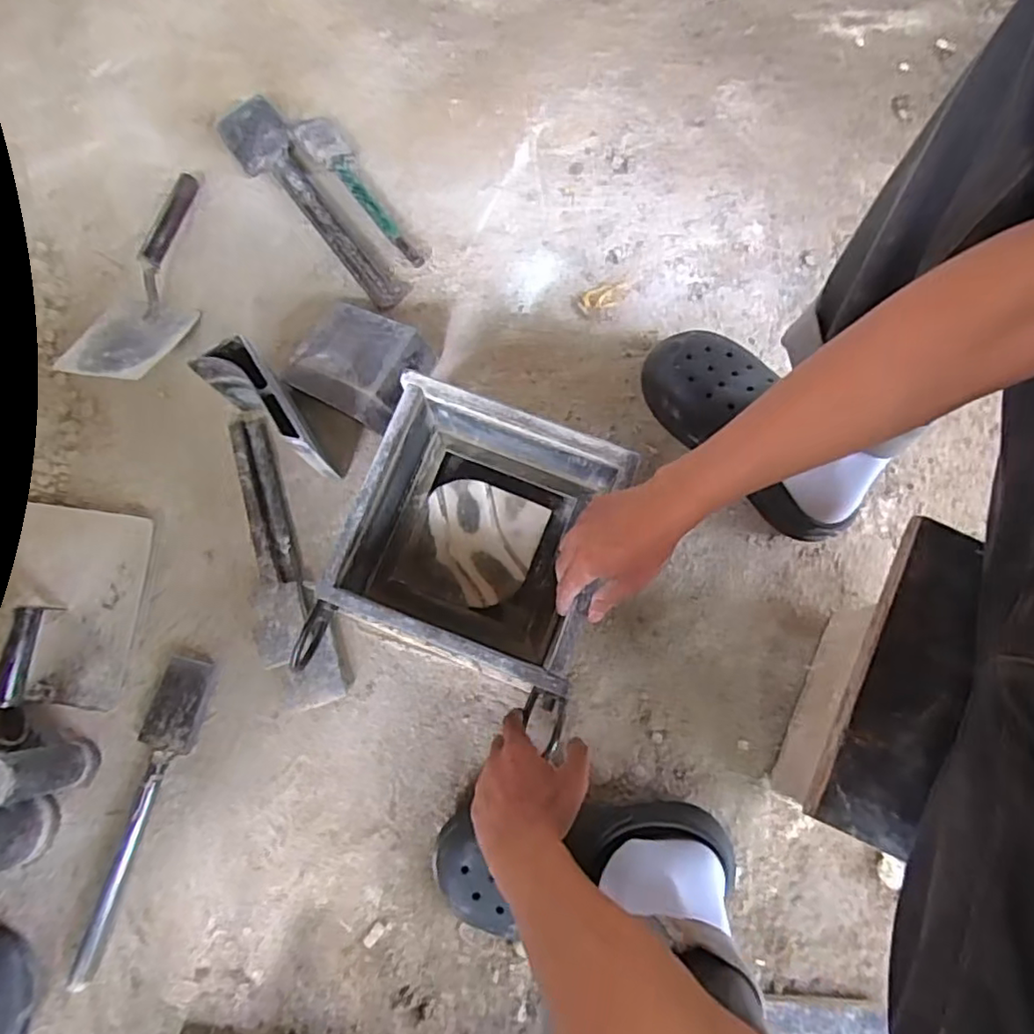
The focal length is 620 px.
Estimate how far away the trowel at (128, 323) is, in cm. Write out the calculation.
Edge pixels: (197, 176), (65, 373)
Real size across the view ≈ 27.6 cm
Size in pixels = √((197 - 65)² + (373 - 176)²) = 237 px
Depth = focal length × real size / size in pixels = 620 × 27.6 / 237 = 72.2 cm
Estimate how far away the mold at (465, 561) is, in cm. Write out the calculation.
Edge pixels: (616, 447), (527, 723)
Real size across the view ≈ 28.4 cm
Size in pixels = √((616 - 527)² + (723 - 447)²) = 290 px
Depth = focal length × real size / size in pixels = 620 × 28.4 / 290 = 60.7 cm
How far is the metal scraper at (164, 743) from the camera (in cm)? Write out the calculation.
Edge pixels: (198, 653), (70, 993)
Real size across the view ≈ 36.5 cm
Size in pixels = √((198 - 70)² + (993 - 653)²) = 363 px
Depth = focal length × real size / size in pixels = 620 × 36.5 / 363 = 62.3 cm
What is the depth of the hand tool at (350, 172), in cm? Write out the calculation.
Edge pixels: (298, 120), (427, 256)
Real size across the view ≈ 22.6 cm
Size in pixels = √((427 - 298)² + (256 - 120)²) = 187 px
Depth = focal length × real size / size in pixels = 620 × 22.6 / 187 = 74.9 cm
